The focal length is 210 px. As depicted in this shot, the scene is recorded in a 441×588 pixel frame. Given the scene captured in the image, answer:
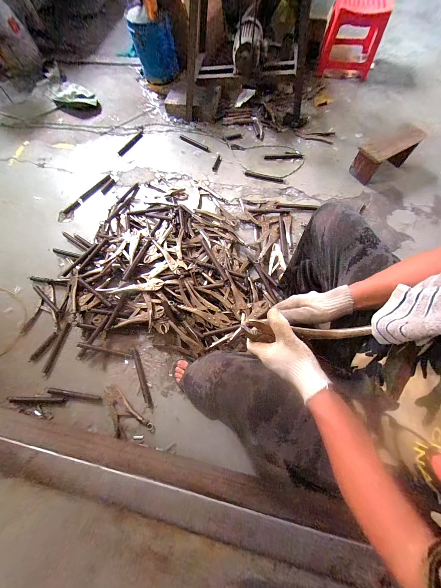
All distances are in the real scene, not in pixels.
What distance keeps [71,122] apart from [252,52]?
115.1 centimetres

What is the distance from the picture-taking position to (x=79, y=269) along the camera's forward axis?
3.199 ft

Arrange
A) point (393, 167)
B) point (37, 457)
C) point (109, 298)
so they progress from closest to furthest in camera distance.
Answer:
point (37, 457) → point (109, 298) → point (393, 167)

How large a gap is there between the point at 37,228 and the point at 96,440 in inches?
41.41

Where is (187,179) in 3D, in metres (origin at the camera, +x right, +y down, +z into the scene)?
(-0.178, -0.620, 1.156)

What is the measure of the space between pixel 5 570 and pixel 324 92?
6.823ft

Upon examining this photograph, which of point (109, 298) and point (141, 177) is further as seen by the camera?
point (141, 177)

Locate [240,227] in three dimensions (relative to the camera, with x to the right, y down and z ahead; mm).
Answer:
(97, -317, 1017)

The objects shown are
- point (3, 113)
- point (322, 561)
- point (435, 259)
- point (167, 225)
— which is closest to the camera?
point (435, 259)

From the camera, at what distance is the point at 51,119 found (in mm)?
1368

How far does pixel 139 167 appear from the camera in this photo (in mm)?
1194

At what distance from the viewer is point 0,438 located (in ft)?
1.70

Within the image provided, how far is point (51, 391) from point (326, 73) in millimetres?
2163

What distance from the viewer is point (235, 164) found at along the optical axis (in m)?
1.15

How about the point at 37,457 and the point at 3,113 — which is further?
the point at 3,113

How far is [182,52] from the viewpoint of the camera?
1.17 metres

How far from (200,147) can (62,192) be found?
78.9 centimetres

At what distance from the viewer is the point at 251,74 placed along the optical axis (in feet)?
3.87

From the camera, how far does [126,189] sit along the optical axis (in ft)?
3.72

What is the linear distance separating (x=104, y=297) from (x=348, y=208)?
0.85 m

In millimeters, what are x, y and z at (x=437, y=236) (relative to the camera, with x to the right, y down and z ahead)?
(953, -253, 938)

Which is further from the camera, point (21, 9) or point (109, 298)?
point (21, 9)

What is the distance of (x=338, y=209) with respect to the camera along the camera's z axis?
462mm
